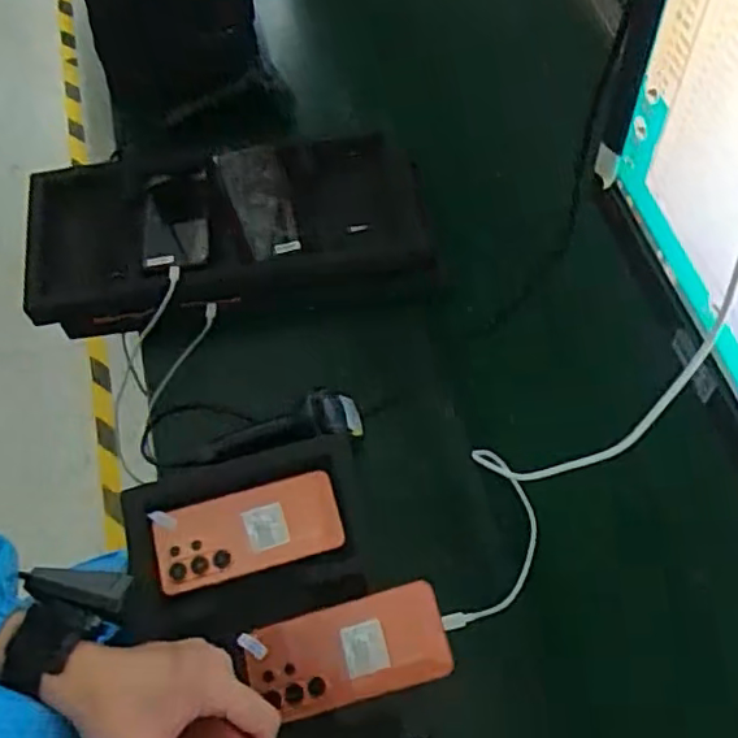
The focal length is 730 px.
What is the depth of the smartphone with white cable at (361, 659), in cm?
62.6
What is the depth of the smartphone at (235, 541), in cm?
68.6
